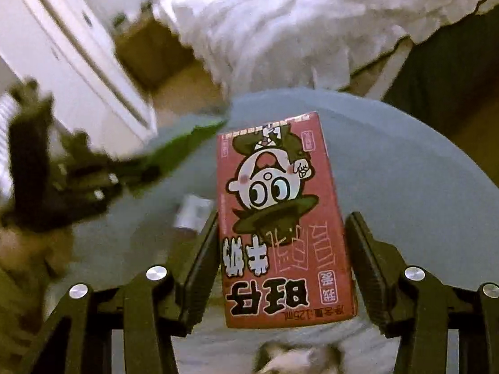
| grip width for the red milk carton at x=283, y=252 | 4.8 cm. |
